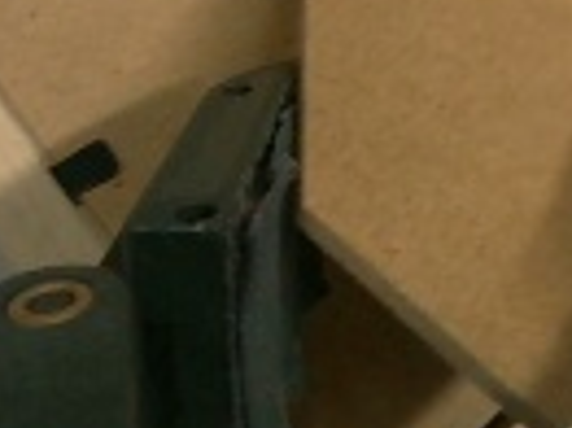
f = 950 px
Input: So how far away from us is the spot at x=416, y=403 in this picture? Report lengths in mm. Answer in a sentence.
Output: It's 117 mm away.
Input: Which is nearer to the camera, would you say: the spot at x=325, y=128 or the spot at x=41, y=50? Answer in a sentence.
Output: The spot at x=325, y=128 is closer to the camera.
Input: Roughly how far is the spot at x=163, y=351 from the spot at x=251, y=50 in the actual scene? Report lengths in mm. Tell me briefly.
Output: Roughly 59 mm in a straight line.
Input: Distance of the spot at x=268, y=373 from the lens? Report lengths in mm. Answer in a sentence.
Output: Its depth is about 79 mm.
